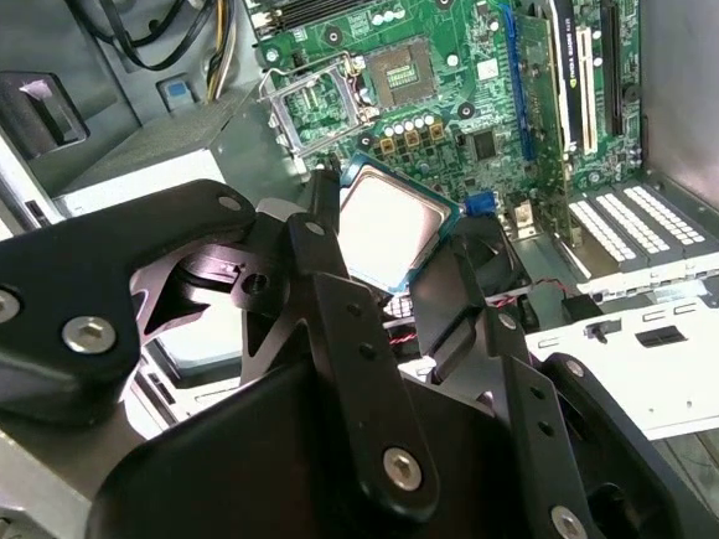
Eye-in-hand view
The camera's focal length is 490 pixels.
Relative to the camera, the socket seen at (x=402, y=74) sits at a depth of 33.4 cm.
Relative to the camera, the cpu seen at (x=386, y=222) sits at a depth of 15.4 cm.
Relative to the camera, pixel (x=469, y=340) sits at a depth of 12.1 cm.
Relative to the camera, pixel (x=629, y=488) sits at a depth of 9.5 cm.
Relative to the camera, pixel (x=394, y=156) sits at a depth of 36.6 cm.
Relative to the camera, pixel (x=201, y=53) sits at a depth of 33.1 cm.
